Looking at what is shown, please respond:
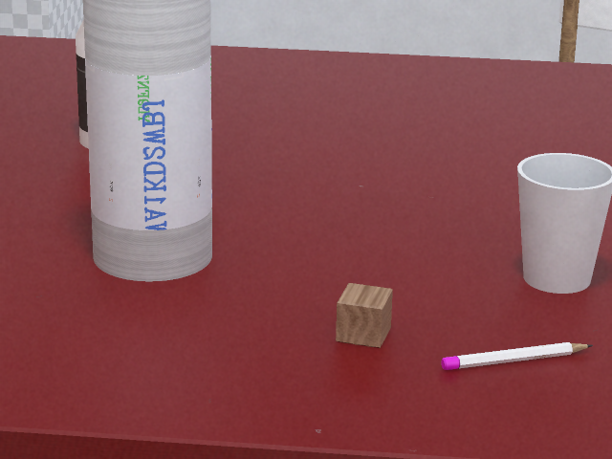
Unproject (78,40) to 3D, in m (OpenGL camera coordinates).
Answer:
(-0.191, 0.159, -1.366)

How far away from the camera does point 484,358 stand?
1.056 m

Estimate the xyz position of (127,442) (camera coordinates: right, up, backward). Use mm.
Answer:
(-107, -127, -974)

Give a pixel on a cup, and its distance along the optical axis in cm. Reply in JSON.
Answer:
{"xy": [562, 218], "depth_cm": 112.7}

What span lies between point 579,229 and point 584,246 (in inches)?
0.61

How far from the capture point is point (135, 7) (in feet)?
3.549

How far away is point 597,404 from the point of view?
3.338 ft

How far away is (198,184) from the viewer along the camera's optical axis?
1.154 m

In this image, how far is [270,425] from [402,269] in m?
0.241

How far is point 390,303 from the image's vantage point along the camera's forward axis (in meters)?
1.092

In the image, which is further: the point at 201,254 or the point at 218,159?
the point at 218,159

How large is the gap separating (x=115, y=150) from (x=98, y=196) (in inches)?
1.77

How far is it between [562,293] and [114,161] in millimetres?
331

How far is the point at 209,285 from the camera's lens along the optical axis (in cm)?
116.1

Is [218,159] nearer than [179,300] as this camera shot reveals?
No

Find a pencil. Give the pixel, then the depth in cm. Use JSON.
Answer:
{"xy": [512, 355], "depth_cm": 106.1}

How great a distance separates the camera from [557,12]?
13.118 ft

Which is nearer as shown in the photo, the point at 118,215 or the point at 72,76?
the point at 118,215

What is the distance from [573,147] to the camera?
1421 millimetres
